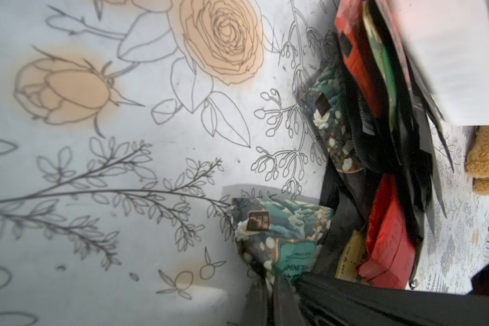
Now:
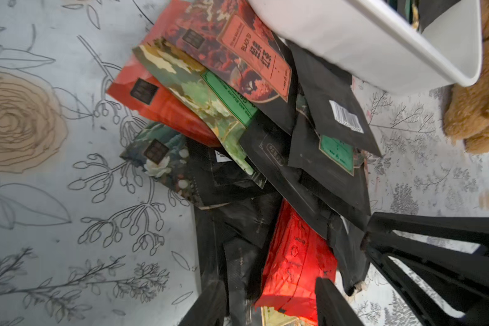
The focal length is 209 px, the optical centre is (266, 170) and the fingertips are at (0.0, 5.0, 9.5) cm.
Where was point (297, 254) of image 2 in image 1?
[396, 232]
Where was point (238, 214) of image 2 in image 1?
[355, 185]
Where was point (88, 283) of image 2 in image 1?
[251, 210]
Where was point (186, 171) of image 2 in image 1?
[337, 131]
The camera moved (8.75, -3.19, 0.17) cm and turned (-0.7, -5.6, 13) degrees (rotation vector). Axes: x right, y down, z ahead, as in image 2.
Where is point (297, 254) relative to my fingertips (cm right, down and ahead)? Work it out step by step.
Match in image 1: (396, 232)
Lens distortion: small
Corrected for the turn = (396, 232) rotated by (0.7, 5.6, -13) degrees = (437, 198)
Parallax in x = 437 − 297 = 140 px
Pixels from centre = 437 − 266 = 171 px
Depth = (focal length × move right − pixels from centre × move ahead) / parallax = (209 × 8.75 − 171 × 0.17) / 140 = (1828.75 − 29.07) / 140 = 1799.68 / 140 = 12.9 cm
Right of the camera ≈ 1.9 cm
Down from the camera ≈ 4.9 cm
Offset = (right, down, depth) − fingertips = (1.9, 4.9, 12.9) − (0.0, 5.0, 9.5) = (1.9, -0.1, 3.4) cm
Between the fingers? no
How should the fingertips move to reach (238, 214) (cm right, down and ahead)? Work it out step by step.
Match in image 1: (355, 185)
Lens distortion: small
Corrected for the turn = (355, 185) rotated by (0.7, 5.6, -13) degrees = (381, 159)
Parallax in x = 381 − 238 = 143 px
Pixels from centre = 381 − 266 = 115 px
Depth = (focal length × move right − pixels from centre × move ahead) / parallax = (209 × 8.75 − 115 × 0.17) / 143 = (1828.75 − 19.55) / 143 = 1809.2 / 143 = 12.7 cm
Right of the camera ≈ -1.7 cm
Down from the camera ≈ 2.5 cm
Offset = (right, down, depth) − fingertips = (-1.7, 2.5, 12.7) − (0.0, 5.0, 9.5) = (-1.7, -2.5, 3.2) cm
Between the fingers? no
